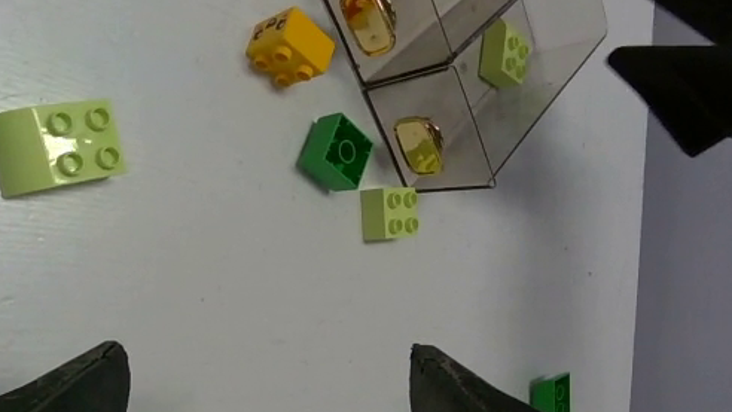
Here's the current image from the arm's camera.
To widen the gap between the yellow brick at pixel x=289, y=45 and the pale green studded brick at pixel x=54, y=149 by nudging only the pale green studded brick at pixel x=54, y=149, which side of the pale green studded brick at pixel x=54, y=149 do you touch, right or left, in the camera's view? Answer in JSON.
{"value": "right"}

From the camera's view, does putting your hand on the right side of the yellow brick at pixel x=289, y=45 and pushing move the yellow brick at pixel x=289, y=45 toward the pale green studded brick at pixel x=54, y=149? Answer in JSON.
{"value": "yes"}

